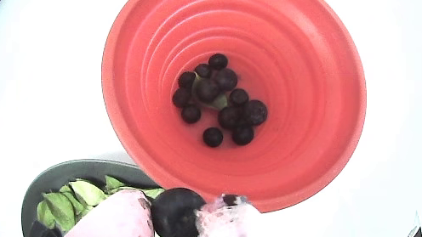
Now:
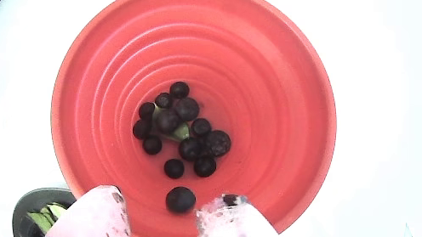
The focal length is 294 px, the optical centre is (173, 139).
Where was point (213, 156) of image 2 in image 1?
[252, 125]
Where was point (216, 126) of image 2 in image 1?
[254, 97]
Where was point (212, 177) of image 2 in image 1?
[249, 144]
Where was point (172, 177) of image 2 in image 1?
[211, 146]
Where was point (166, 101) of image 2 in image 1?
[206, 71]
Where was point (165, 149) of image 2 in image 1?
[204, 118]
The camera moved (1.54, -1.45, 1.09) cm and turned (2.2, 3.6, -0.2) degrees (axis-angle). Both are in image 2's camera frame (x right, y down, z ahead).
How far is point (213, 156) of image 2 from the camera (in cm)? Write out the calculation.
Same point in image 1: (252, 125)
Lens distortion: small
Without the rotation = (252, 125) rotated by (-2.2, -3.6, 0.2) degrees = (232, 137)
Disparity in x = 232 - 213 = 19 px
Pixels from centre = 232 - 173 = 59 px
Depth = (focal length * move right - pixels from centre * move ahead) / disparity = (294 * 1.54 - 59 * 1.09) / 19 = (452.76 - 64.31) / 19 = 388.45 / 19 = 20.4 cm
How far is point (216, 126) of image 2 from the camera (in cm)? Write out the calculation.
Same point in image 1: (254, 97)
Lens distortion: small
Without the rotation = (254, 97) rotated by (-2.2, -3.6, 0.2) degrees = (234, 109)
Disparity in x = 234 - 216 = 18 px
Pixels from centre = 234 - 173 = 61 px
Depth = (focal length * move right - pixels from centre * move ahead) / disparity = (294 * 1.54 - 61 * 1.09) / 18 = (452.76 - 66.49) / 18 = 386.27 / 18 = 21.5 cm
